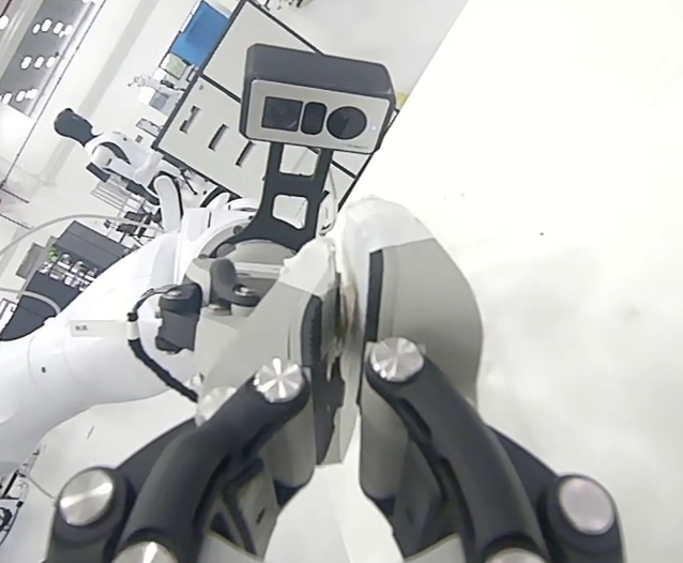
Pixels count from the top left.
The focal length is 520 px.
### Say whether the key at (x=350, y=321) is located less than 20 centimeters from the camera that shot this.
Yes.

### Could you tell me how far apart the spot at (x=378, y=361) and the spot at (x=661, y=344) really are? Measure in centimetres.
20.5 centimeters.

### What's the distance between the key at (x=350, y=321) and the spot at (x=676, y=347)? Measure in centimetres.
18.6 centimeters.

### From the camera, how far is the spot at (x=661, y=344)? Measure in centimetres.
23.7 centimeters.

